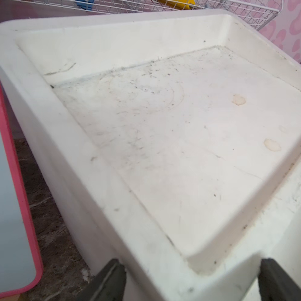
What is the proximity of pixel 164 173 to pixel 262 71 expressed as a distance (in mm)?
202

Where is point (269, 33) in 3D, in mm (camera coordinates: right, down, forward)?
(305, -282, 477)

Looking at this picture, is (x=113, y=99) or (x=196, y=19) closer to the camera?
(x=113, y=99)

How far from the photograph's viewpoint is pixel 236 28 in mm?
248

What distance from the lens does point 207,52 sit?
0.250 metres

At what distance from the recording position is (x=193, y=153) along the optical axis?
138 millimetres

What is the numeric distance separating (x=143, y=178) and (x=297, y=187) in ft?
0.311

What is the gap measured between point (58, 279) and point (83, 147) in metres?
0.276

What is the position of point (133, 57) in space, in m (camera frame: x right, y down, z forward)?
(-0.014, -0.083, 0.201)

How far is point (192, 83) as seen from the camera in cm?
19.6

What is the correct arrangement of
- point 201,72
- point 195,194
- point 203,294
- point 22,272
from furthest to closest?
1. point 22,272
2. point 201,72
3. point 195,194
4. point 203,294

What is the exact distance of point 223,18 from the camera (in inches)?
9.83

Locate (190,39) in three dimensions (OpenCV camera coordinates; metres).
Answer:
(0.047, -0.120, 0.234)

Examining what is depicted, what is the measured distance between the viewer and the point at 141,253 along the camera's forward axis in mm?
76

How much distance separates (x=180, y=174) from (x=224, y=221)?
37mm

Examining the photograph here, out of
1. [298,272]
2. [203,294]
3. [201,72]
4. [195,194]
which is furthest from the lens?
[201,72]

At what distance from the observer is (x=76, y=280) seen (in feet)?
0.995

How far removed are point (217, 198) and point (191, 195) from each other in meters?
0.016

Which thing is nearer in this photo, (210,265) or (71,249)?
(210,265)

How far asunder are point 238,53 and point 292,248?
0.743 feet

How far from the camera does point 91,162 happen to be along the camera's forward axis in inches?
3.81

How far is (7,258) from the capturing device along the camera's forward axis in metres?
0.233
